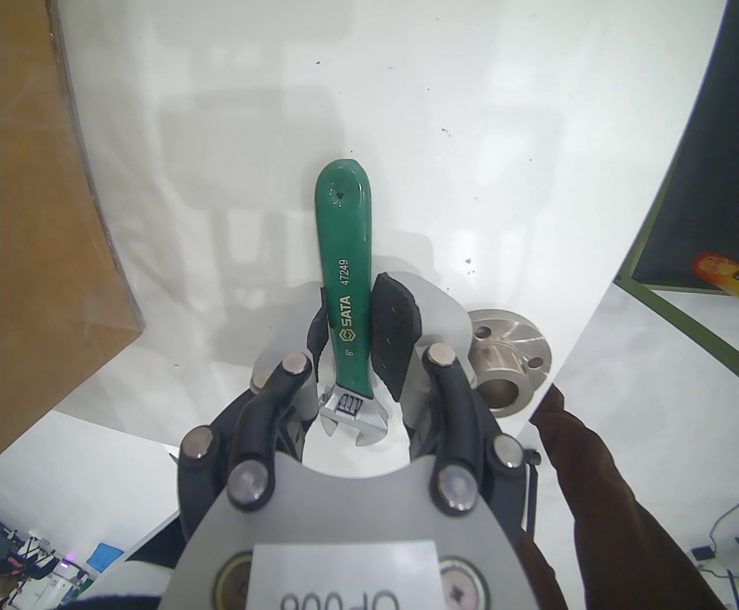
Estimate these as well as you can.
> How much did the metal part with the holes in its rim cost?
I can't tell what it cost from the photo.
> From where this photo was taken, how far away is the spot at pixel (512, 482)?
61 mm
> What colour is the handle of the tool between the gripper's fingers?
The handle is green.
> What's the range from the camera to the wrench at (343, 254)?
107 mm
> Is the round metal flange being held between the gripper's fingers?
No, the metal flange is resting on the white surface to the right of the gripper.
